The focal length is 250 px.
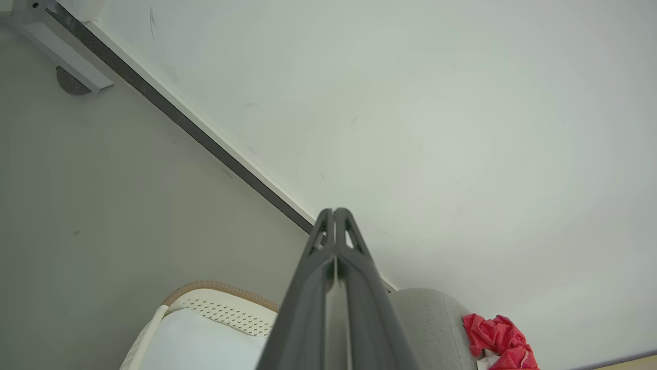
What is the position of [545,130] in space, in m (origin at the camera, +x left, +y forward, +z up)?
(-0.533, 0.594, 0.160)

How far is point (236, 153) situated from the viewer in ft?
2.371

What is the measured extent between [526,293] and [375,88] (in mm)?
988

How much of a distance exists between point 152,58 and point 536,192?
3.547 feet

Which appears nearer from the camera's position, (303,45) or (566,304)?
(303,45)

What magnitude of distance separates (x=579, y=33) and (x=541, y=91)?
12.3cm

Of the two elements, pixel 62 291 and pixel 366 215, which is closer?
pixel 62 291

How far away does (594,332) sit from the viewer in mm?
1060

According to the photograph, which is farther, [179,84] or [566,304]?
[566,304]

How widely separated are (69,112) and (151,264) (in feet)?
1.191

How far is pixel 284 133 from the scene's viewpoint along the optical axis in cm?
67.8

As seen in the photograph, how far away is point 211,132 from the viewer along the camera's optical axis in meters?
0.690

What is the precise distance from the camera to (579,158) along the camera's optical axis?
623 millimetres

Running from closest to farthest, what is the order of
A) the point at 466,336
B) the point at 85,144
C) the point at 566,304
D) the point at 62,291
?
the point at 62,291
the point at 85,144
the point at 466,336
the point at 566,304

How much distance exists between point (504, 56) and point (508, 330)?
0.589 meters

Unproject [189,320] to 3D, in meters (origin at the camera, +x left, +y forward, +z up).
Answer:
(0.238, 0.418, -0.212)

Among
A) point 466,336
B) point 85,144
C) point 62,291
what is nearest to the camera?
point 62,291

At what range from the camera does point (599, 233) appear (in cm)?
74.6

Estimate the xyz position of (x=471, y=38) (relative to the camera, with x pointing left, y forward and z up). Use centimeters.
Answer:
(-29.6, 50.6, 32.7)

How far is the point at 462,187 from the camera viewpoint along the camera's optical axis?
2.347ft

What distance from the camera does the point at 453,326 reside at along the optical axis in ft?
1.867

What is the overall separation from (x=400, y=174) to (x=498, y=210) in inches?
12.90

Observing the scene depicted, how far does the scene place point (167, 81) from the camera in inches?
24.68
